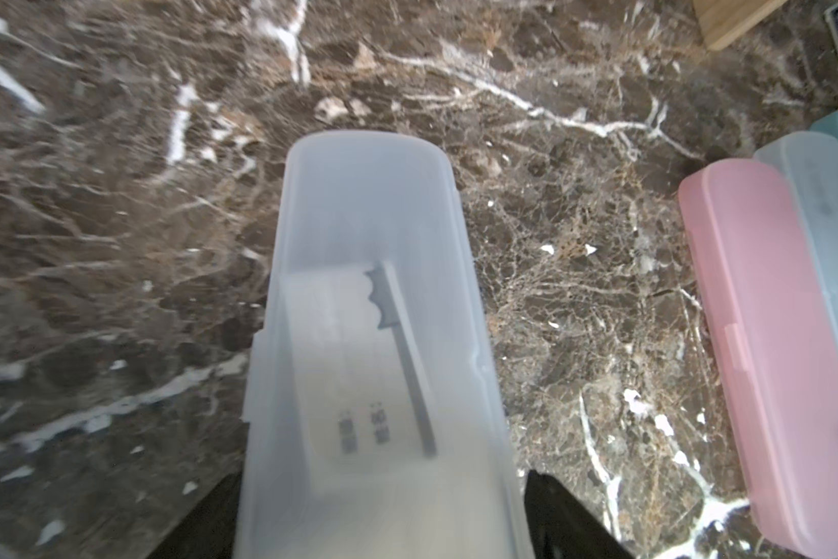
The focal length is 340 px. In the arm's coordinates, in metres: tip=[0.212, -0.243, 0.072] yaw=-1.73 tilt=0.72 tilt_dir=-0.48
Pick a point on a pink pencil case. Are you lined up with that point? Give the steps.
Pink pencil case: pixel (783, 374)
Spot straight below the gripper: (362, 449)
Offset right in the image ≈ 0.233 m
Offset up in the image ≈ 0.028 m
Image right, in the arm's axes = (cos(yaw), sin(yaw)) = (cos(-1.73), sin(-1.73)) = (-0.159, -0.987)
Image up, in the arm's axes = (-sin(yaw), cos(yaw)) = (0.987, -0.159)
Move = offset right × image right + offset up × image up = 0.233 × (-0.159, -0.987) + 0.028 × (0.987, -0.159) = (-0.009, -0.234) m
Target = tip + move = (0.212, -0.243) + (-0.009, -0.234) = (0.203, -0.477) m
Length of the move = √((-0.009)² + (-0.234)²) = 0.234 m
Lined up (within 0.02 m)? 0.234 ≥ 0.02, so no
